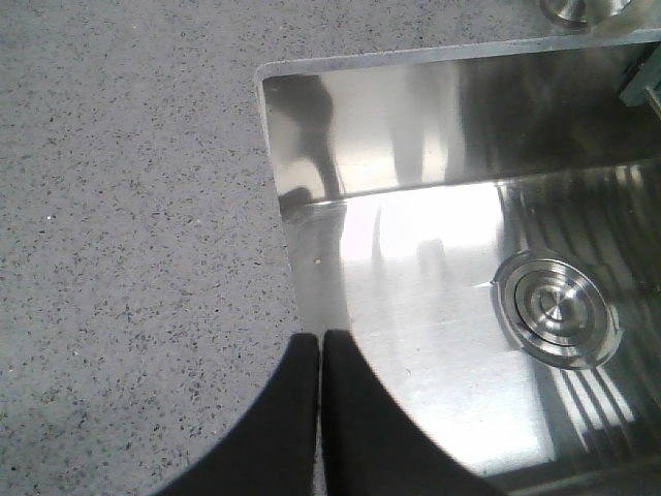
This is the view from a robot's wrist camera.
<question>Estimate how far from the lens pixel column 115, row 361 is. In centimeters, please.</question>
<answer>28.1 cm</answer>
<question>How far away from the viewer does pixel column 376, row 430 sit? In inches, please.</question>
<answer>3.0 in</answer>
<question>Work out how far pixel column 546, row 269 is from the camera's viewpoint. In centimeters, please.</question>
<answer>55.8 cm</answer>
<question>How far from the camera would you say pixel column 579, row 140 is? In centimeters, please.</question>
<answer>57.2 cm</answer>
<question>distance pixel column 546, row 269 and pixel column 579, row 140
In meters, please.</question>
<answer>0.150 m</answer>
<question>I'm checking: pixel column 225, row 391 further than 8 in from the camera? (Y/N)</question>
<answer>Y</answer>
